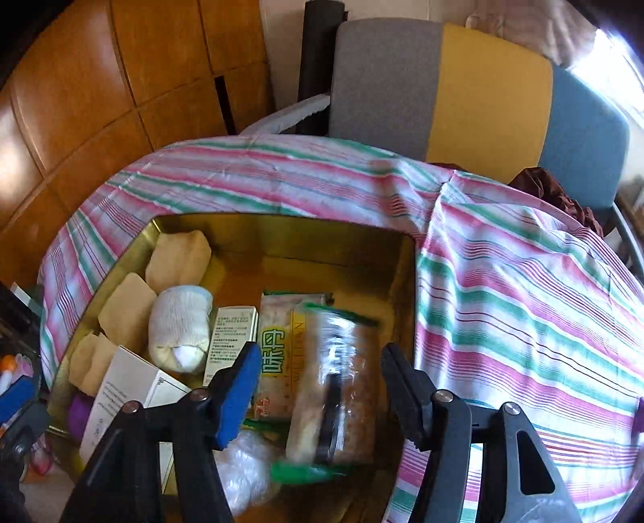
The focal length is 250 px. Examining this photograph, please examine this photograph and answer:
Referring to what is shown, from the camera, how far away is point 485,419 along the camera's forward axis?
0.199 feet

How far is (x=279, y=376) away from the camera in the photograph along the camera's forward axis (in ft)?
0.486

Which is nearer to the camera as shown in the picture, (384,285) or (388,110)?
(384,285)

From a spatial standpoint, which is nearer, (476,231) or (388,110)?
(476,231)

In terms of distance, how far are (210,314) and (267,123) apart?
593 millimetres

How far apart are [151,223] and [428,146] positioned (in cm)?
80.2

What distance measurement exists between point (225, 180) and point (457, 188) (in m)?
0.359

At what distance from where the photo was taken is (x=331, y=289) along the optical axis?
0.691 ft

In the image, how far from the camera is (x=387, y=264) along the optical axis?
0.202 meters

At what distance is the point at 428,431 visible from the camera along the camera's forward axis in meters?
0.061

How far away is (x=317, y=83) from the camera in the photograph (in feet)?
2.481

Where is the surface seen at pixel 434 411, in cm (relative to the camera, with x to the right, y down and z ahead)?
(3.7, 4.2, 6.6)

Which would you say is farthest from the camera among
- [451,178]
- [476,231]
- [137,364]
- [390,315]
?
[451,178]

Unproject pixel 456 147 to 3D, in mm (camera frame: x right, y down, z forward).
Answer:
(435, -429, 622)

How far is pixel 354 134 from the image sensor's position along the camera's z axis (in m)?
0.785

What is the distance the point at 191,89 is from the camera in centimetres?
66.7

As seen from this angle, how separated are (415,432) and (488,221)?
288mm

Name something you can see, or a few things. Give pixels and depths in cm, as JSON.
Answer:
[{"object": "gold tin", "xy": [282, 233], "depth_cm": 21.0}]
